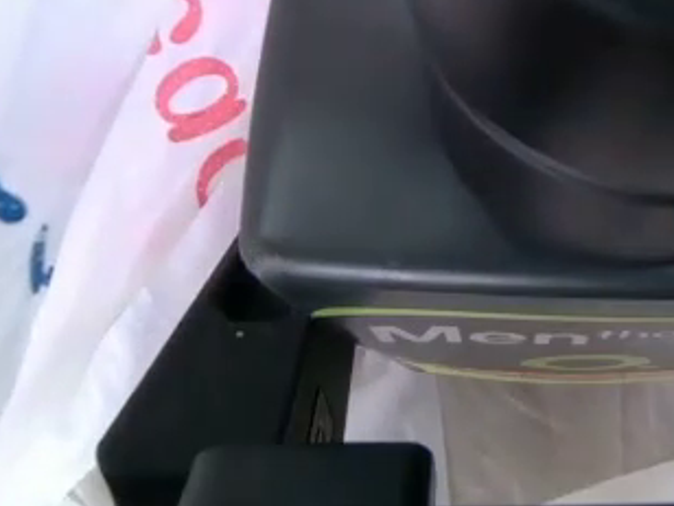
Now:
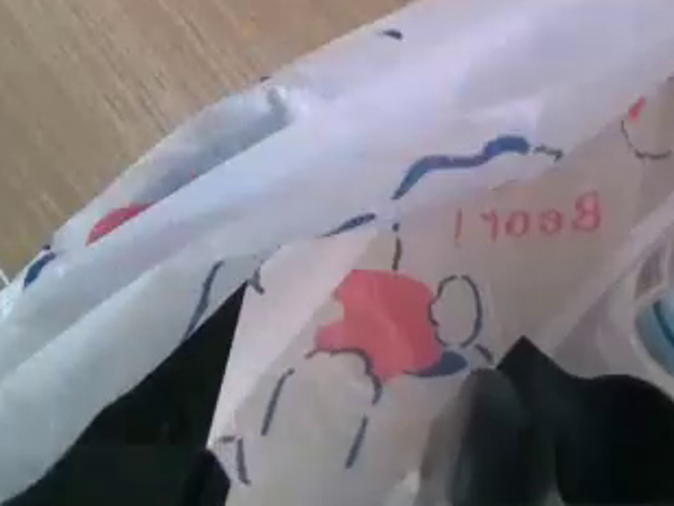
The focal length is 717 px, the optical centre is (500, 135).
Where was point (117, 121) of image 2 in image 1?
out of view
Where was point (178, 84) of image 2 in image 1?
out of view
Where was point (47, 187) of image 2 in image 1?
out of view
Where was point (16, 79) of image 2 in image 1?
out of view
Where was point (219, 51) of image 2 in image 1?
out of view
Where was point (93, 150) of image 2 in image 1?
out of view
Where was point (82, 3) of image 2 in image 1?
out of view
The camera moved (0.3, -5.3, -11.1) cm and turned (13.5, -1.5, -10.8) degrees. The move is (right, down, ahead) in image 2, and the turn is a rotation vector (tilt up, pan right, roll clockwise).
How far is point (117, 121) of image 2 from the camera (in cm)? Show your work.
In image 1: out of view, so can't triangulate
Estimated depth: about 25.6 cm
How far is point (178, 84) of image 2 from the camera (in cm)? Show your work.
In image 1: out of view, so can't triangulate
Estimated depth: about 26.7 cm
